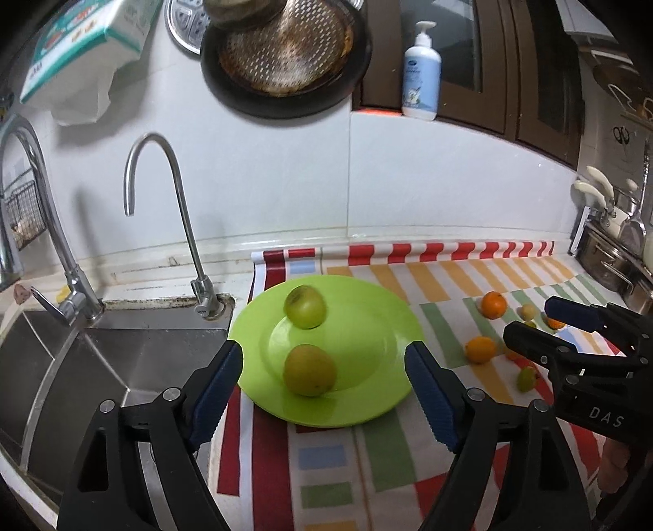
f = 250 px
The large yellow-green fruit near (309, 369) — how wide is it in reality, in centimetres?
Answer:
~4.8cm.
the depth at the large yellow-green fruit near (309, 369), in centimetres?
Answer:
~20.3cm.
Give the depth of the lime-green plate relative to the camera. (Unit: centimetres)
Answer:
~29.7cm.
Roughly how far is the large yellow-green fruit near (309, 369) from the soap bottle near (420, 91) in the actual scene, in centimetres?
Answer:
~41.2cm.
